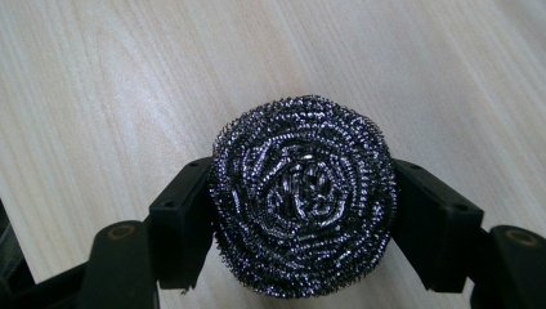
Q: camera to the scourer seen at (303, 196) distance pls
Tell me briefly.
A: The scourer seen at (303, 196) has a depth from the camera of 2.7 inches.
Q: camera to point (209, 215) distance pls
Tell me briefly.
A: Point (209, 215) has a depth from the camera of 3.2 inches.
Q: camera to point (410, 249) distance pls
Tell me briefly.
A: Point (410, 249) has a depth from the camera of 3.1 inches.
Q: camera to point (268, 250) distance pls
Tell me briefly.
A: Point (268, 250) has a depth from the camera of 2.8 inches.
